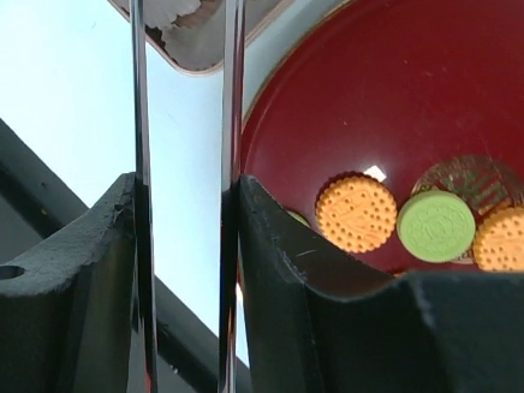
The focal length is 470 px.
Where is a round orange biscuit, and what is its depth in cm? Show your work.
Pixel: (357, 209)
Endpoints: (316, 214), (396, 214)
Size in pixels = 396 - 316 = 80 px
Actual size ≈ 4.8 cm
Distance from the camera = focal length · actual size / size in pixels = 470 · 4.8 / 80 = 28.2 cm
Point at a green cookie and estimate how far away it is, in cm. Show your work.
Pixel: (436, 224)
Endpoints: (402, 243), (469, 210)
Size in pixels = √((469 - 402)² + (243 - 210)²) = 75 px
Actual size ≈ 4.4 cm
Distance from the camera = focal length · actual size / size in pixels = 470 · 4.4 / 75 = 27.6 cm
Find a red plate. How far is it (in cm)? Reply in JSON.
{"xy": [442, 65], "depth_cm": 27.8}
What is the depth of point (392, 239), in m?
0.30
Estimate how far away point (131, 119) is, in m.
0.32
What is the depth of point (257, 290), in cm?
10.6
